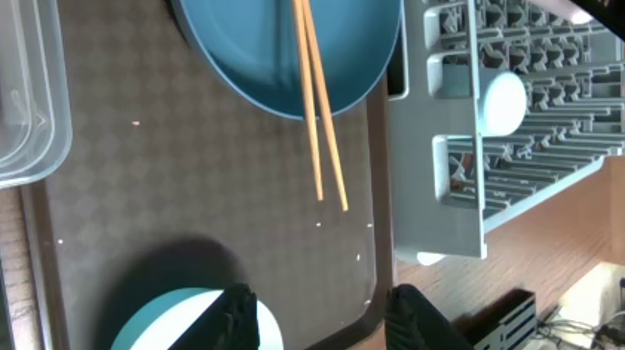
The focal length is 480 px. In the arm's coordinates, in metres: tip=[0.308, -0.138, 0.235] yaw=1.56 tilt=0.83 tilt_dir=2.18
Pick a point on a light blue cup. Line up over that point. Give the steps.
Light blue cup: pixel (164, 318)
Where the gripper would land: (35, 189)
Gap right in the image ~ 0.060 m
Gap up in the image ~ -0.076 m
Image right, in the arm's axes = (cos(yaw), sin(yaw)) = (cos(1.56), sin(1.56)) = (0.011, 1.000)
Image up, in the arm's axes = (-sin(yaw), cos(yaw)) = (-1.000, 0.011)
Move = gap right * image right + gap up * image up = 0.060 * (0.011, 1.000) + (-0.076) * (-1.000, 0.011) = (0.077, 0.059) m
Target = tip + move = (0.308, -0.138) + (0.077, 0.059) = (0.385, -0.079) m
Distance to move = sqrt(0.077**2 + 0.059**2) = 0.097 m
Lined up to begin with (within 0.02 m)? 0.097 >= 0.02, so no
